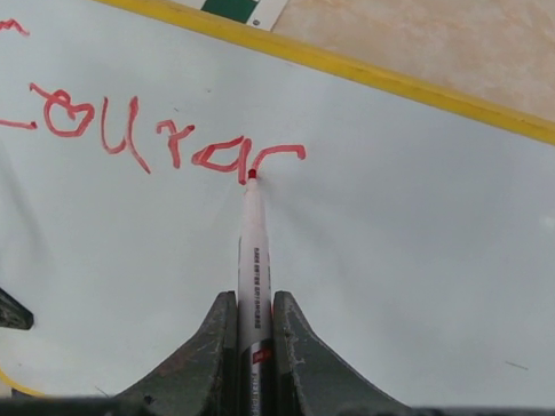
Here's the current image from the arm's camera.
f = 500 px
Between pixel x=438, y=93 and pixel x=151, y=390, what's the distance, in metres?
0.131 metres

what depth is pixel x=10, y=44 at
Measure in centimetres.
18.1 centimetres

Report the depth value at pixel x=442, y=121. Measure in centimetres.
16.5 centimetres

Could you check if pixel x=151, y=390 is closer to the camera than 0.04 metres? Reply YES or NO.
NO

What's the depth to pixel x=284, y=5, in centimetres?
40.6 centimetres

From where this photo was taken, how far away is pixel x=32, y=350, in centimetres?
29.9 centimetres

